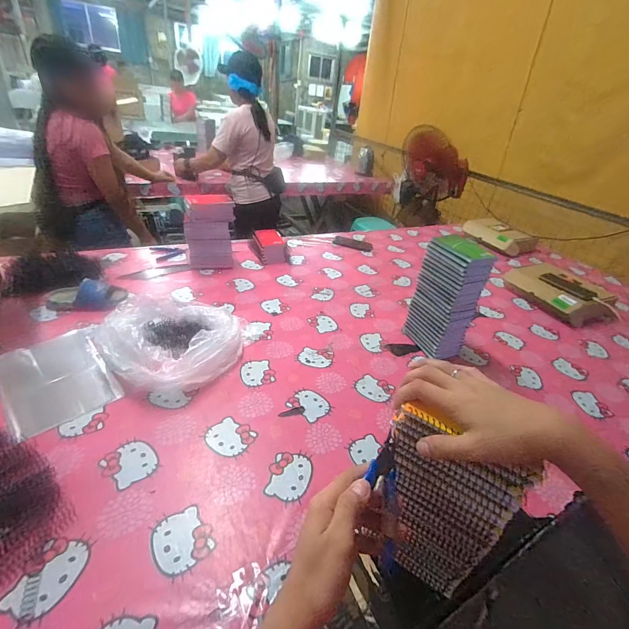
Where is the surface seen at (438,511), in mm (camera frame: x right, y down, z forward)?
(140, 220, 383)

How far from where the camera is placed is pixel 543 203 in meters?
1.97

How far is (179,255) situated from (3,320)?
50.1 centimetres

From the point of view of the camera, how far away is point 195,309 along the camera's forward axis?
0.85 metres

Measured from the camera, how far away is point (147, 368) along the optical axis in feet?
2.18

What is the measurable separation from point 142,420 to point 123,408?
0.05 meters

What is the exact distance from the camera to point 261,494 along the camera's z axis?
551 millimetres

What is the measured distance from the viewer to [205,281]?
108.9 centimetres

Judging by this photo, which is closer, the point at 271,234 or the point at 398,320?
the point at 398,320

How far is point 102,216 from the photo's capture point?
1.55m

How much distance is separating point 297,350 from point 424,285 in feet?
1.17

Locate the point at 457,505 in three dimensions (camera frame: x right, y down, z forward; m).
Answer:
(0.153, 0.201, 0.361)

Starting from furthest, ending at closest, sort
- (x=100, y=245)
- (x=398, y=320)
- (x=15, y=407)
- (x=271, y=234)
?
(x=100, y=245) → (x=271, y=234) → (x=398, y=320) → (x=15, y=407)

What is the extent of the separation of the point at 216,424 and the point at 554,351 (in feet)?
3.08

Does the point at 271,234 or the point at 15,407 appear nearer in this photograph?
the point at 15,407

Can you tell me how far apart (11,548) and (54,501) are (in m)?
0.06

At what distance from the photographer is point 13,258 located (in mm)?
1038

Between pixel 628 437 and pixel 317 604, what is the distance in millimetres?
842

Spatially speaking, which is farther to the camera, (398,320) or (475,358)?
(398,320)

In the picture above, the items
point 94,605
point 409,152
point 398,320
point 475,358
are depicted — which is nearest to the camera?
point 94,605

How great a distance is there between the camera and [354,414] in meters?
0.70

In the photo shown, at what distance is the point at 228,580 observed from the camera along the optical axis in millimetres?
457

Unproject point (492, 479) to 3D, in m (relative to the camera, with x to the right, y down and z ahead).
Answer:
(0.170, 0.156, 0.321)
